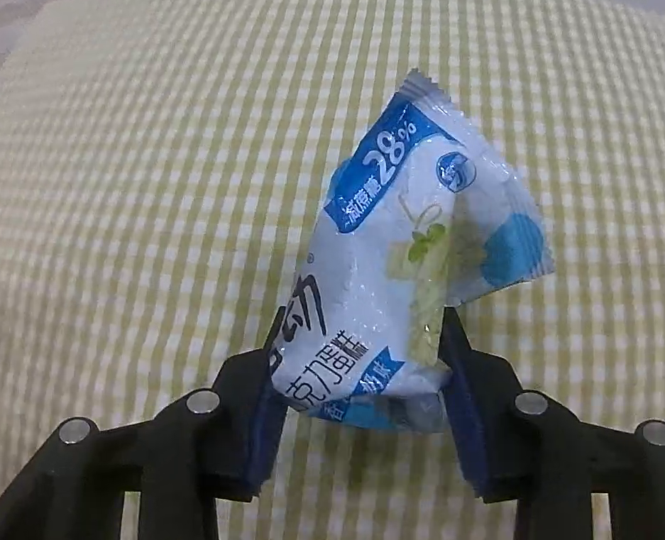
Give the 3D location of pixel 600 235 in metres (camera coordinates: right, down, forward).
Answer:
(0.107, -0.011, 0.151)

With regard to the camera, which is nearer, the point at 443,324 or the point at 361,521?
the point at 443,324

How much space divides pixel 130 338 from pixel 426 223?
0.417 ft

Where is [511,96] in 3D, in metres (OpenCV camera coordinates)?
(0.081, -0.078, 0.176)

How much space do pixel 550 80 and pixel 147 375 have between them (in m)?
0.22

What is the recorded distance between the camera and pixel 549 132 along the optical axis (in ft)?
0.55

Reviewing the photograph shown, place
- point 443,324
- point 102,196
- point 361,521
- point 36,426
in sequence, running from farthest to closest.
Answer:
point 102,196, point 36,426, point 361,521, point 443,324

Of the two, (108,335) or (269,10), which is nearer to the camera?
(108,335)

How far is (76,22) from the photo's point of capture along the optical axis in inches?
9.49

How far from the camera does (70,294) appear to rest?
0.563 feet

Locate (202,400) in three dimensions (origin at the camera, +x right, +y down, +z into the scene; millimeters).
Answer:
(-26, 26, 82)

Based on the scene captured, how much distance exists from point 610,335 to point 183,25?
0.885ft

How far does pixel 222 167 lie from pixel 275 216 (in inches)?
1.39

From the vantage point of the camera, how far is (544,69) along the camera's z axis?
0.588 ft

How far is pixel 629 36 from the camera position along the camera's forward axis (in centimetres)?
18.1

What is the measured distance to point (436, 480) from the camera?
13.4 centimetres

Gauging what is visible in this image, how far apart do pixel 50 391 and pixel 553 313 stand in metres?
0.21

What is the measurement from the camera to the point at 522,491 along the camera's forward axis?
0.217ft

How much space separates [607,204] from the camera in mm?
155

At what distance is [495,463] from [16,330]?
0.21 metres

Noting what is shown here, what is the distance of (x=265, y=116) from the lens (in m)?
0.19

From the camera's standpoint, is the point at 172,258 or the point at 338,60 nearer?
the point at 172,258

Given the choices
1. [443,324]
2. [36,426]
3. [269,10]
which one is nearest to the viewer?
[443,324]
